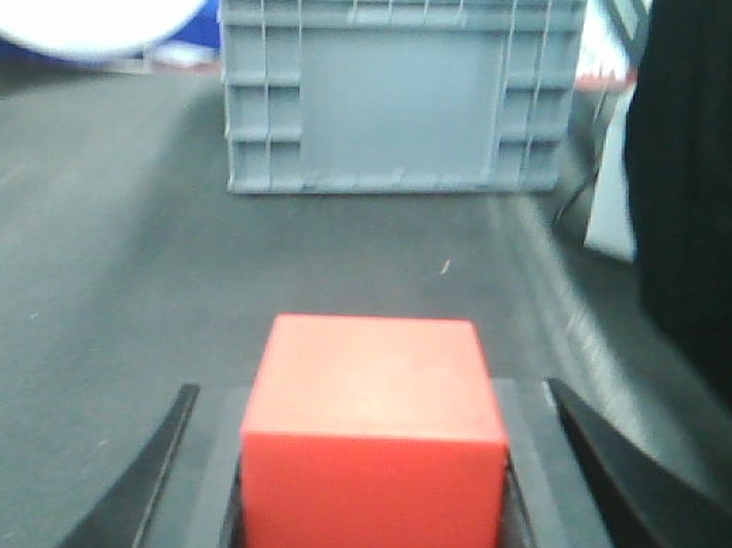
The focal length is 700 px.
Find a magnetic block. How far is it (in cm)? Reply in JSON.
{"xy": [372, 452], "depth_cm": 8.9}
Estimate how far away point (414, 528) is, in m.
0.093
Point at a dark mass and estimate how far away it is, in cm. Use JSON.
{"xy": [729, 163], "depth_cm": 35.8}
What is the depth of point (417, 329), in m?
0.115
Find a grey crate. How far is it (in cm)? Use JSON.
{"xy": [397, 57], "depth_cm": 77.9}
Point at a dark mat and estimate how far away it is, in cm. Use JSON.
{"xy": [67, 290], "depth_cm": 62.4}
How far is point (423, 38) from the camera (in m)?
0.772
